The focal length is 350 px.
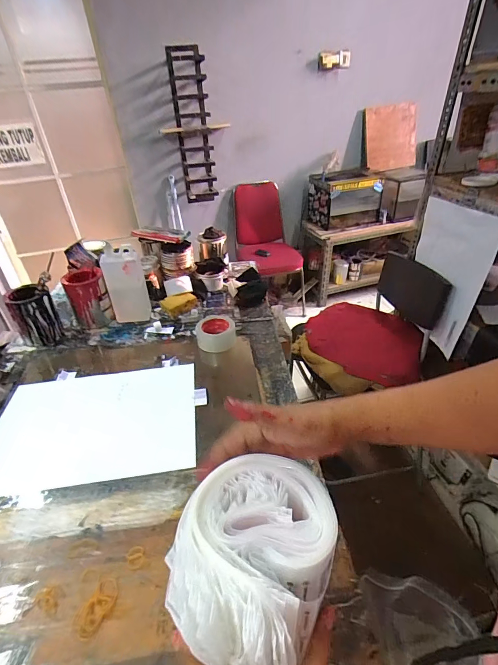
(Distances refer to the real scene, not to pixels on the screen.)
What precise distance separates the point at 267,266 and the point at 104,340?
59.38 inches

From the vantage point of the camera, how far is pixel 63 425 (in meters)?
0.768

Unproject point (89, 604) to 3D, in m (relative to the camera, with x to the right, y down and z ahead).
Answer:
(-0.219, 0.372, 0.477)

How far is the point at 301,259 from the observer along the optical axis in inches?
91.76

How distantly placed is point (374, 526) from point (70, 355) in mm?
1244

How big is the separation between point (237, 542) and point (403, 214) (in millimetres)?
2679

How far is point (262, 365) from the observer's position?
87.5cm

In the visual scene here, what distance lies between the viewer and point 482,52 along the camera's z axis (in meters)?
0.952

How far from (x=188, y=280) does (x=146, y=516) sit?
27.67 inches

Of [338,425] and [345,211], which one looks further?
[345,211]

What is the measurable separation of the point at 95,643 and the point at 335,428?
0.421 metres

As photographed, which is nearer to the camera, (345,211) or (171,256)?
(171,256)

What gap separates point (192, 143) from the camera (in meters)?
2.188

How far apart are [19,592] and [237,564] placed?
1.394ft

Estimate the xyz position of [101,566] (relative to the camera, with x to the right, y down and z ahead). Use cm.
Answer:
(-21.8, 34.5, 51.5)

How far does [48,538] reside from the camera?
553 millimetres

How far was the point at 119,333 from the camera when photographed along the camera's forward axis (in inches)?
40.29

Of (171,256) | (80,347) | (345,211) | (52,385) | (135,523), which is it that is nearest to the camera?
(135,523)

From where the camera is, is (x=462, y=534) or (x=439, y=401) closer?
(x=439, y=401)

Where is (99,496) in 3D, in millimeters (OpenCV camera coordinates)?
(-260, 284, 605)

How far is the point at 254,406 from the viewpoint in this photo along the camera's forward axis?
1.085 ft

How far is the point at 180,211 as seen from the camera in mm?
2430

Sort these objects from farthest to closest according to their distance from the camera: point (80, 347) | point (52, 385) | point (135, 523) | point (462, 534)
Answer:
point (462, 534), point (80, 347), point (52, 385), point (135, 523)
